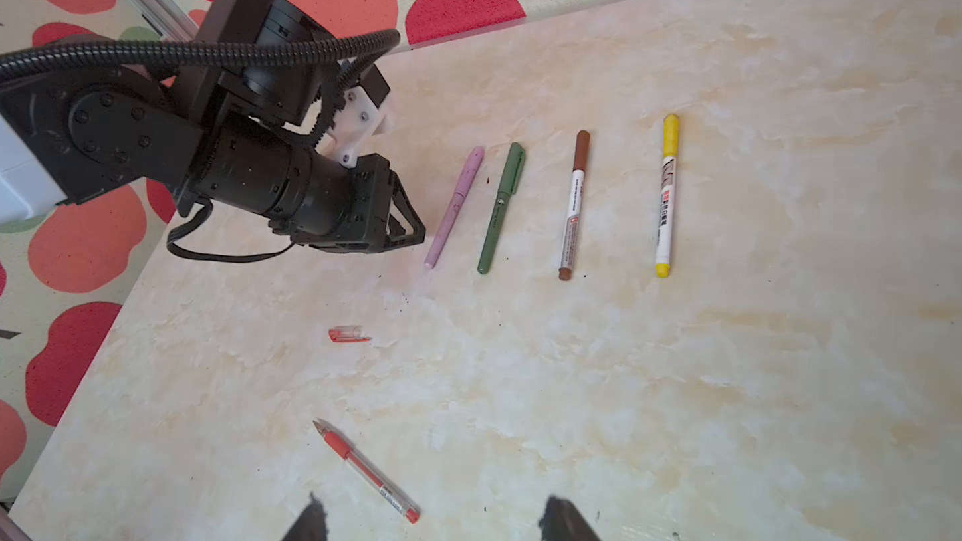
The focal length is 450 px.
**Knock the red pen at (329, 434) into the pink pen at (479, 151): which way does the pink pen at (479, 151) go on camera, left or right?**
right

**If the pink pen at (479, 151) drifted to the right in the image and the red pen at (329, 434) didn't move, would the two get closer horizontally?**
no

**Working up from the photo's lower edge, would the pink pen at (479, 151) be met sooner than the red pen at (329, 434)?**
no

